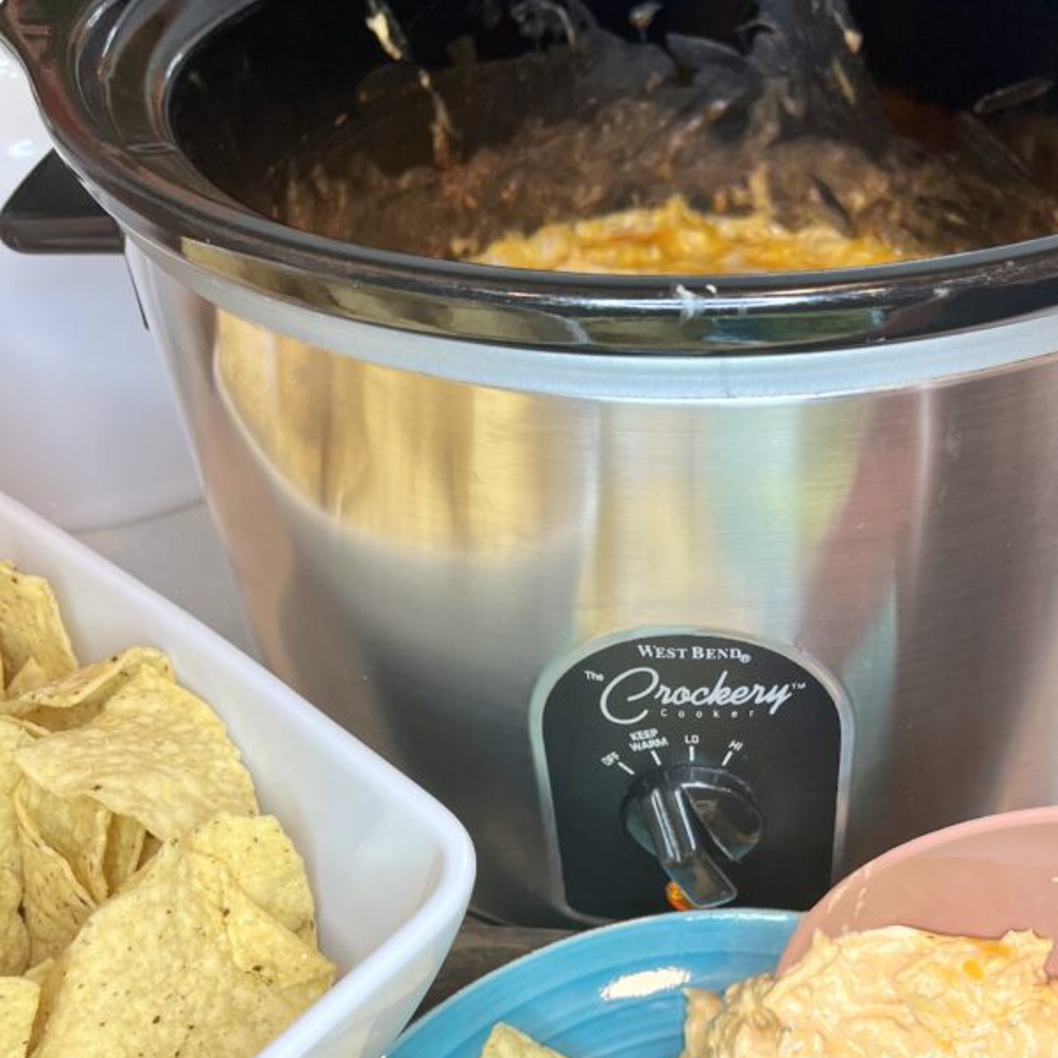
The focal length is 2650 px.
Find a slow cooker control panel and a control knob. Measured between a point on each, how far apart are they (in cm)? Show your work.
Slow cooker control panel: at (690, 773), depth ≈ 62.4 cm
Control knob: at (693, 827), depth ≈ 63.0 cm
Gap in the image plane ≈ 1.3 cm
Depth gap = 63.0 − 62.4 = 0.6 cm
Distance = √(gap in the image plane² + depth gap²) = √(1.3² + 0.6²) = 1.4 cm
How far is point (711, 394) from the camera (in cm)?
54.5
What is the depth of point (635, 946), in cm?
66.0
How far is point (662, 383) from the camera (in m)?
0.54
